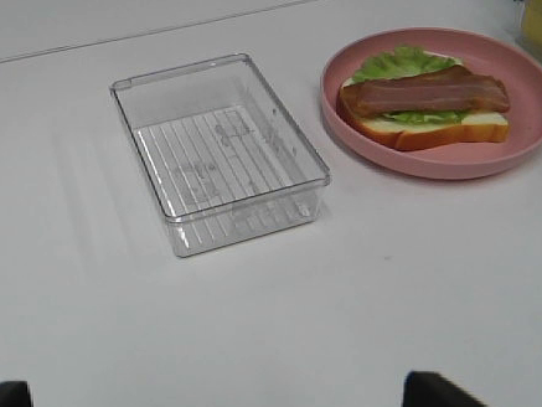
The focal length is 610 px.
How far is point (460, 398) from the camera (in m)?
0.105
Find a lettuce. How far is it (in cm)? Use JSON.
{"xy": [407, 61], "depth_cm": 59.6}
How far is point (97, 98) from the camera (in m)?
0.621
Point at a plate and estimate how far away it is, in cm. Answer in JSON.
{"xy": [533, 114], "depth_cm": 55.5}
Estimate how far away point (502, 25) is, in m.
0.687
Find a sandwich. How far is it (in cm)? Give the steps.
Location: (412, 99)
Opposite edges: (337, 98), (507, 98)
Size in pixels = 507 - 337 = 170 px
Physical size ≈ 15.0 cm
Distance from the camera = focal length * physical size / size in pixels = 610 * 15.0 / 170 = 53.8 cm
